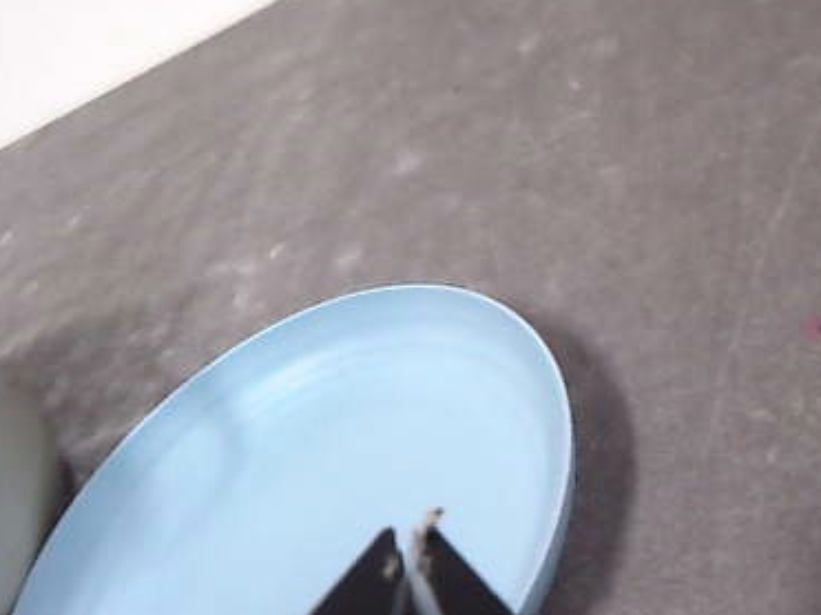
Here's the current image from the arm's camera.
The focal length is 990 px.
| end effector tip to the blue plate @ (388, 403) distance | 0.21 meters |
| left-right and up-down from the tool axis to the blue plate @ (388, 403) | 0.01 meters left; 0.07 meters down |
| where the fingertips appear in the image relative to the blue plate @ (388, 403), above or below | below |
